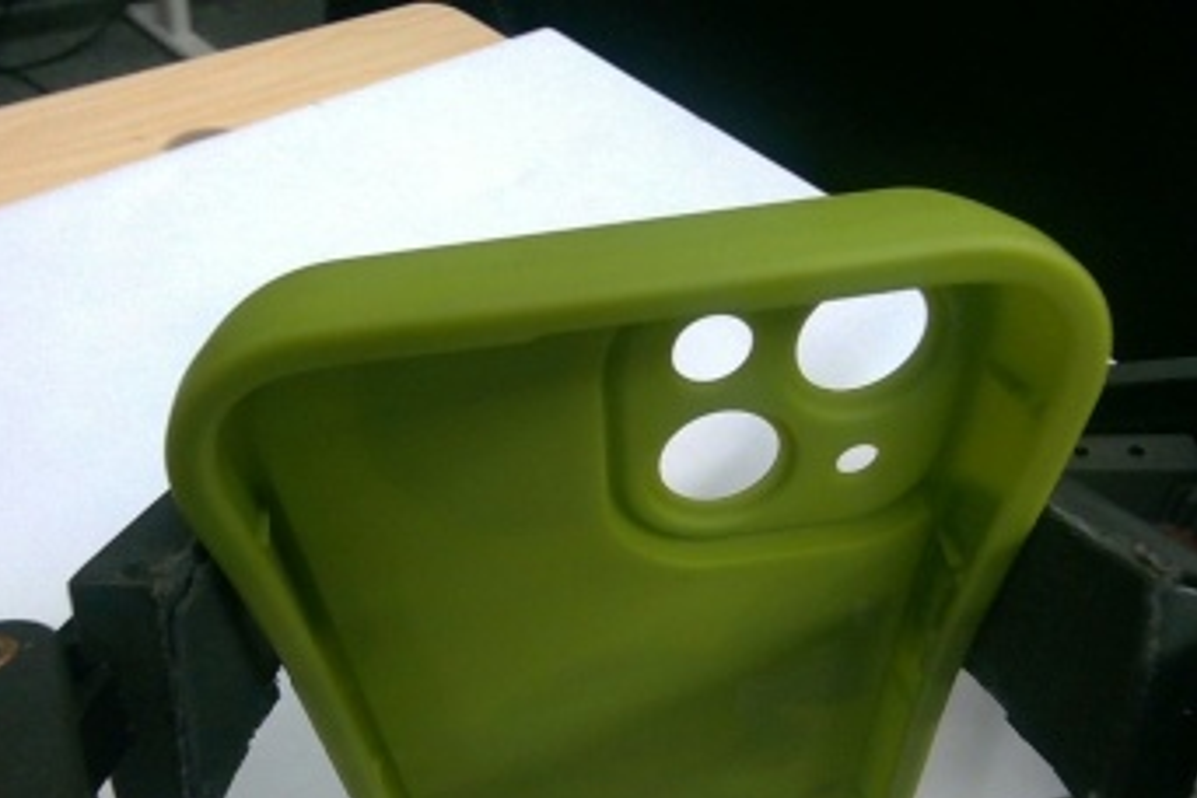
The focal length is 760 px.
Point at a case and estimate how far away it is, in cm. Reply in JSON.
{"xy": [593, 614], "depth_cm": 8.4}
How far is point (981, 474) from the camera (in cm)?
7.5
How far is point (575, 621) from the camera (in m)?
0.09
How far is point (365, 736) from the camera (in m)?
0.09
